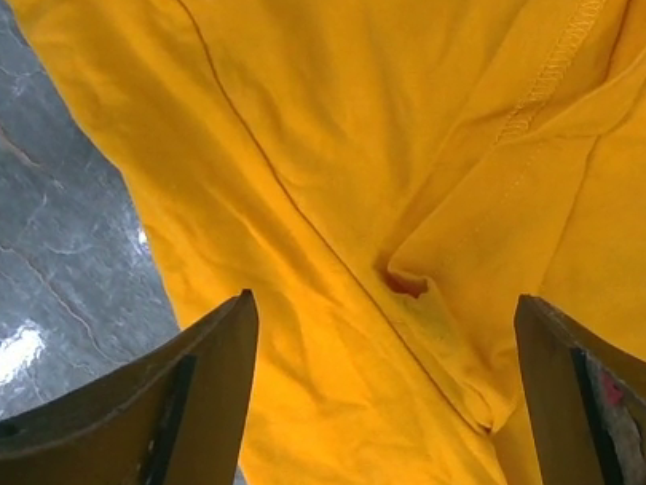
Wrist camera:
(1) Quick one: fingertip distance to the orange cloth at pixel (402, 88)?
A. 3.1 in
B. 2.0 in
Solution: A
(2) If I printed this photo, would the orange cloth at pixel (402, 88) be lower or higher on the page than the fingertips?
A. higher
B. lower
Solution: A
